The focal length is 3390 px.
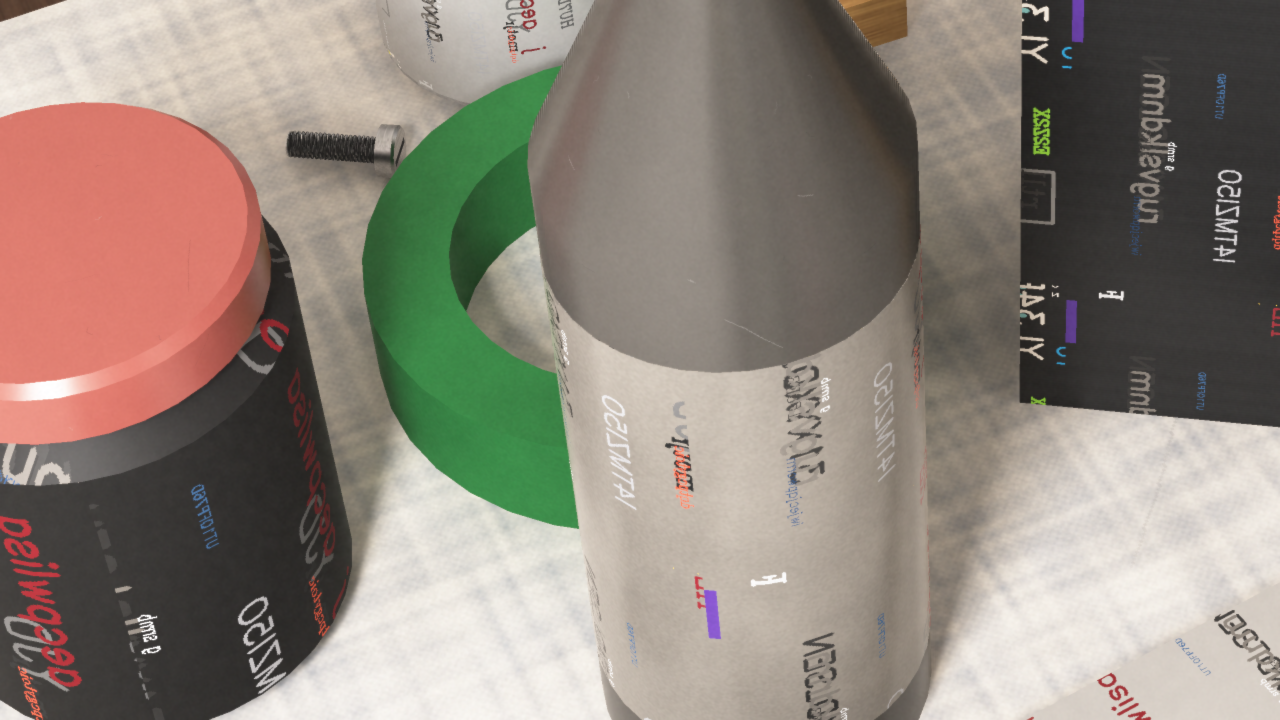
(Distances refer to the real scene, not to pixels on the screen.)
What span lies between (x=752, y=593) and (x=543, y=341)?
139 mm

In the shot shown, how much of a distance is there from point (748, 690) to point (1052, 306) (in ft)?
0.359

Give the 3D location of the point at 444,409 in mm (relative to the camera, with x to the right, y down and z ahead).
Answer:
(-38, 10, 651)

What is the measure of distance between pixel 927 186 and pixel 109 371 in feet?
0.707

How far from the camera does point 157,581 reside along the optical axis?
594 millimetres

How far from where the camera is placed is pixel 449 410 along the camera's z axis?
650 millimetres

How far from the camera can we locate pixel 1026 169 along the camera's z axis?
62.1cm

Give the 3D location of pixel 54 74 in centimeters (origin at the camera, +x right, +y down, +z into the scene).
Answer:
(-13.1, -6.4, 75.8)

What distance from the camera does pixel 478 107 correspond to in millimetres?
705

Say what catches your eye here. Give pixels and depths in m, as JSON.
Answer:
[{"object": "bolt", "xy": [352, 148], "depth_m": 0.723}]

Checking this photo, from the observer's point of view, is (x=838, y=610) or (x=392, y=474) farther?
(x=392, y=474)

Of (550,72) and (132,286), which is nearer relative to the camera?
(132,286)

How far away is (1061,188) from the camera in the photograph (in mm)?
623

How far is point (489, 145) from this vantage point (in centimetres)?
69.7

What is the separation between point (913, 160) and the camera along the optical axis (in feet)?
1.720

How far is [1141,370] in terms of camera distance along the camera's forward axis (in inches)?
25.80

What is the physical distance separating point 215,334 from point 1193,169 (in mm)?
179

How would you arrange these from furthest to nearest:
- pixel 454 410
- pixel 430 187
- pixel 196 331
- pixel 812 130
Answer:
pixel 430 187 → pixel 454 410 → pixel 196 331 → pixel 812 130
